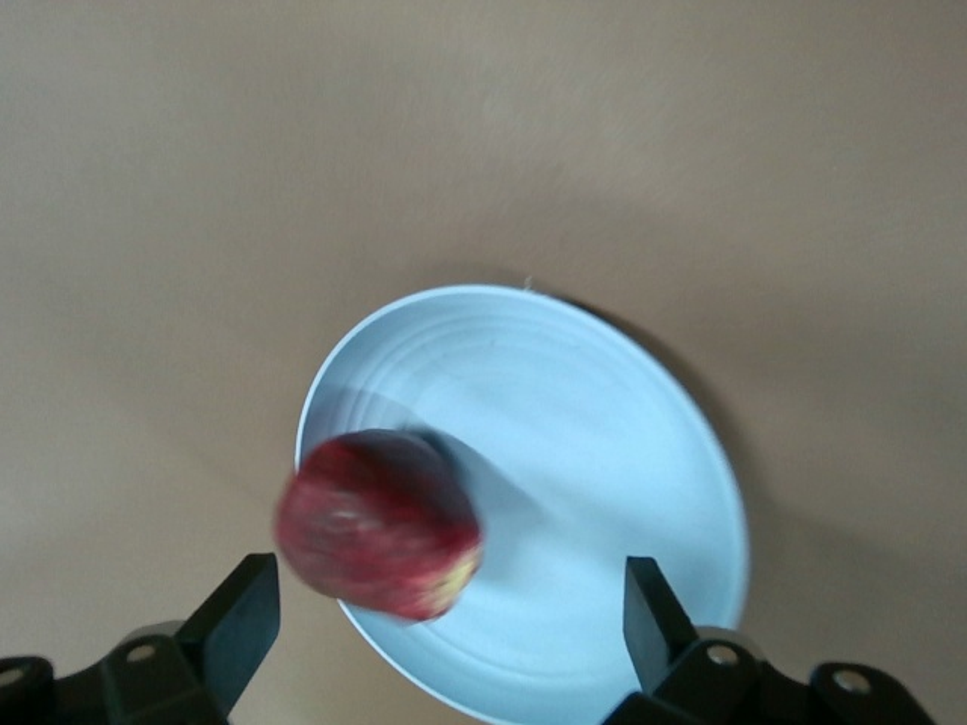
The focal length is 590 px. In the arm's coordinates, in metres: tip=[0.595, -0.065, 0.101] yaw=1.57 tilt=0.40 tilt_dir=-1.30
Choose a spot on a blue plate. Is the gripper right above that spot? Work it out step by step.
Blue plate: at (605, 499)
Where the gripper would land: (546, 476)
Error right in the image ≈ 0.025 m
Error up in the image ≈ -0.006 m
Image right, in the arm's axes = (cos(yaw), sin(yaw)) = (cos(1.57), sin(1.57)) = (0.001, 1.000)
Image up, in the arm's axes = (-sin(yaw), cos(yaw)) = (-1.000, 0.001)
Move = error right × image right + error up × image up = 0.025 × (0.001, 1.000) + (-0.006) × (-1.000, 0.001) = (0.006, 0.025) m
Target = tip + move = (0.595, -0.065) + (0.006, 0.025) = (0.601, -0.040) m
Distance to move = √(0.006² + 0.025²) = 0.026 m
Lined up (within 0.02 m)? 0.026 ≥ 0.02, so no
